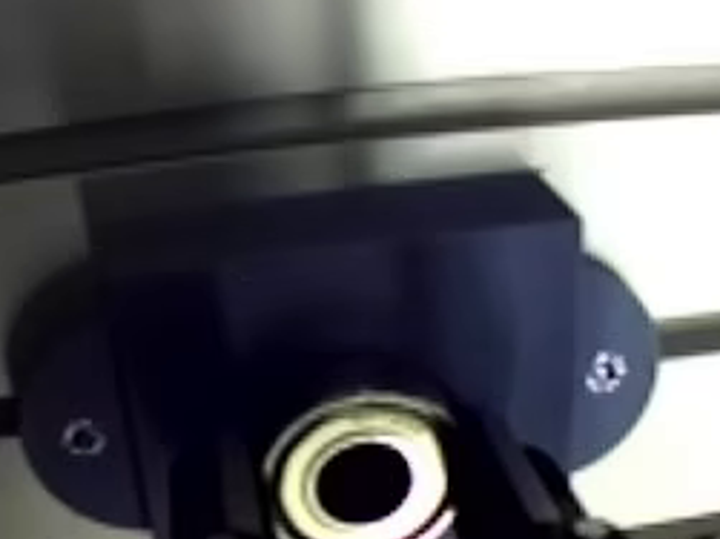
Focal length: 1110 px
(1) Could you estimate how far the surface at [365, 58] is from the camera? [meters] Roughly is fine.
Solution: Roughly 0.18 m from the viewpoint.
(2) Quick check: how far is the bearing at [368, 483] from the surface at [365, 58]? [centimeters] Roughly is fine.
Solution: Close to 7 cm.
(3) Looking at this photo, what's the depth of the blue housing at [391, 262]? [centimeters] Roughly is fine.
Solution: The blue housing at [391, 262] sits about 17 cm away.
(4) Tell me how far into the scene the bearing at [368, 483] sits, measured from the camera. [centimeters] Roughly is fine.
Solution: The depth is 18 cm.
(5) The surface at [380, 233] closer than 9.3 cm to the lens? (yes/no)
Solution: No
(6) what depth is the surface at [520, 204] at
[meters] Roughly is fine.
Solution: Somewhere near 0.18 m.
